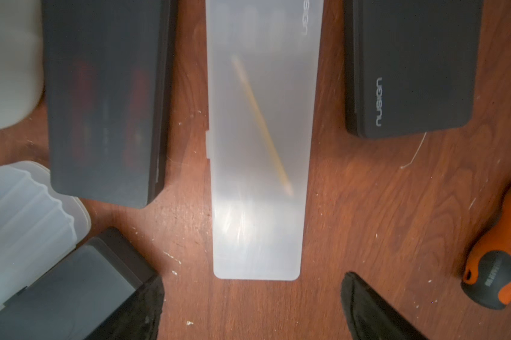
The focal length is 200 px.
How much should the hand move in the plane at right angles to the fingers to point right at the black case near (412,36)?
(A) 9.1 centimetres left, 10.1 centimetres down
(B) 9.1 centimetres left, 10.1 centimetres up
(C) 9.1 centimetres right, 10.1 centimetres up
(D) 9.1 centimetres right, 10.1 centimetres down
(C) 9.1 centimetres right, 10.1 centimetres up

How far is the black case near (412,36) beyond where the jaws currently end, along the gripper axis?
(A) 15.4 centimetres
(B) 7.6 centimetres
(B) 7.6 centimetres

